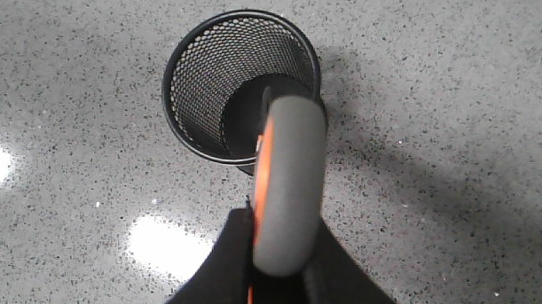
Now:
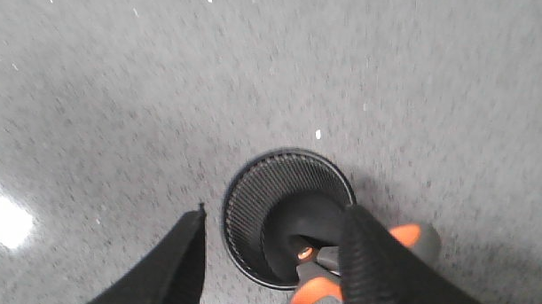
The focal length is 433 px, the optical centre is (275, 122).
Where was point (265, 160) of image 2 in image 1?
[213, 27]
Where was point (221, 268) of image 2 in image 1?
[179, 164]
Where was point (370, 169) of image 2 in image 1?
[339, 49]
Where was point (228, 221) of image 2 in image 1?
[173, 98]
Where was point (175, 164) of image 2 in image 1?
[121, 60]
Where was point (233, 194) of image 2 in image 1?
[178, 67]
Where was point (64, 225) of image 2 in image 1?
[2, 134]
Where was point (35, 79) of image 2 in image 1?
out of view
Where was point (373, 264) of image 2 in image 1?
on the gripper
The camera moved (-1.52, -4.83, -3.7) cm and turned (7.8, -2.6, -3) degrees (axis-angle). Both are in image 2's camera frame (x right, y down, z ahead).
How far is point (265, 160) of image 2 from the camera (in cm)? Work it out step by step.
Match in image 1: (213, 27)
Lens distortion: small
Without the rotation = (213, 27) rotated by (-7.8, 2.6, 3) degrees = (237, 85)
Disparity in y = 85 - 160 = -75 px
Pixels from centre = 85 - 122 = -37 px
Depth = (focal length · move down - pixels from centre · move ahead) / disparity = (433 · (-4.83) - (-37) · (-3.7)) / (-75) = (-2091.39 - 136.9) / (-75) = -2228.29 / (-75) = 29.7 cm
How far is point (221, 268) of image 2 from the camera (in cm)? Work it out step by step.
Match in image 1: (179, 164)
Lens distortion: small
Without the rotation = (179, 164) rotated by (-7.8, 2.6, 3) degrees = (194, 219)
Disparity in y = 219 - 268 = -49 px
Pixels from centre = 219 - 122 = 97 px
Depth = (focal length · move down - pixels from centre · move ahead) / disparity = (433 · (-4.83) - 97 · (-3.7)) / (-49) = (-2091.39 - (-358.9)) / (-49) = -1732.49 / (-49) = 35.4 cm
